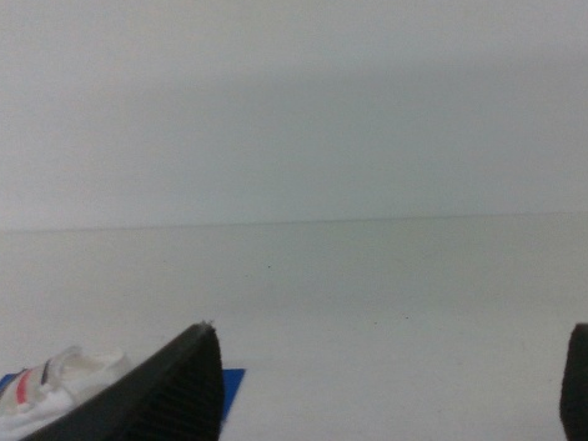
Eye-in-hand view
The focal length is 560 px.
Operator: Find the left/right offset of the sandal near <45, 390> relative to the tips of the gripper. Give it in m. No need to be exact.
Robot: left by 0.21
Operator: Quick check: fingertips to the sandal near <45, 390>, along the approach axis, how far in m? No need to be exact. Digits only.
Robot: 0.21
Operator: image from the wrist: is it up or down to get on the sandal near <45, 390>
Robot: down
